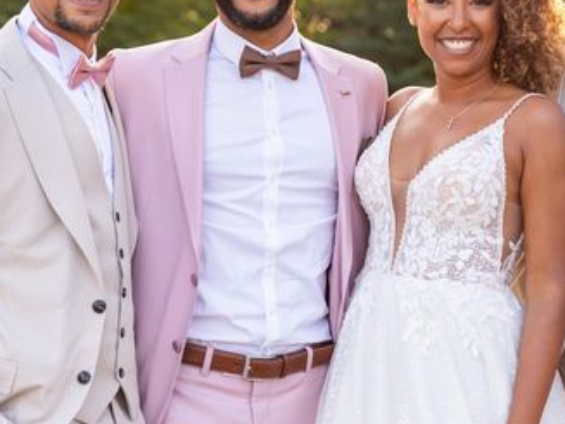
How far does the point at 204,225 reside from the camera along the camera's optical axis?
4.22 metres

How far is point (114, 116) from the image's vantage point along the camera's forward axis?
407 centimetres

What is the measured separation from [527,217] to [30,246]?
1.31 m

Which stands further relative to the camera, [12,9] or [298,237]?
[12,9]

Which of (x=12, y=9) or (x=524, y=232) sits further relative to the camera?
(x=12, y=9)

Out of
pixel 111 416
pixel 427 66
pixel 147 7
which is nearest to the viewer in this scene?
pixel 111 416

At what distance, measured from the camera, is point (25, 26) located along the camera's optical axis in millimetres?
3984

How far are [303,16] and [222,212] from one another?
28.5 meters

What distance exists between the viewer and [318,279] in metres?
4.26

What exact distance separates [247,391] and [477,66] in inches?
45.1

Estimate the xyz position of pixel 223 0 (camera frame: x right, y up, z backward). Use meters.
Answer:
(-0.18, 0.65, -4.40)

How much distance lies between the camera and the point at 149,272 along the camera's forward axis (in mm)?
4138

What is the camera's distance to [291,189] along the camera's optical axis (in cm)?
426

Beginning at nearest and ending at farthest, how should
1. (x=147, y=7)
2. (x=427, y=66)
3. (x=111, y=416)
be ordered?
(x=111, y=416) → (x=147, y=7) → (x=427, y=66)

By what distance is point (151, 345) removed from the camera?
411 cm

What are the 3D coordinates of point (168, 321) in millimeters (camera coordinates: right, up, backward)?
(-322, -308, -4084)

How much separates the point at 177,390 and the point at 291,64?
1.04 meters

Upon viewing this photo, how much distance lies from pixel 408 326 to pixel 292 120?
0.79m

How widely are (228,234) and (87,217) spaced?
590 millimetres

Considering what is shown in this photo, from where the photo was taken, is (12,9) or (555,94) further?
(12,9)

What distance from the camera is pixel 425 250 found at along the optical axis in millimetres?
4023

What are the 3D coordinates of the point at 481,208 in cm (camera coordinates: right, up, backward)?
(55, 1, -394)

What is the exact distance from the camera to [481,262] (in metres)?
3.99
